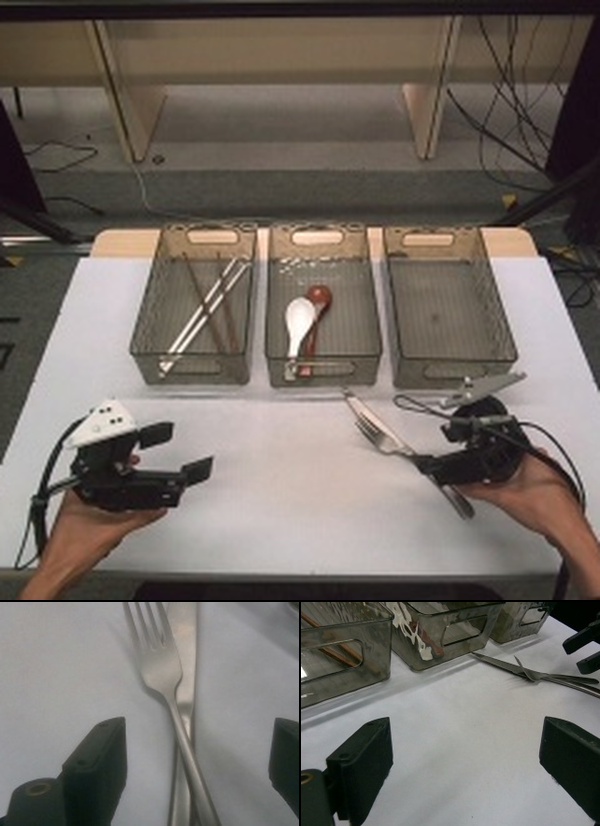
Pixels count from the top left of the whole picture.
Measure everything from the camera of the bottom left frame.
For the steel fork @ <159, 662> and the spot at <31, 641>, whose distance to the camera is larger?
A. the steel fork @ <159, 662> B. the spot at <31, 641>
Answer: B
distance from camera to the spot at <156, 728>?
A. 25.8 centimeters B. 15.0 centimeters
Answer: B
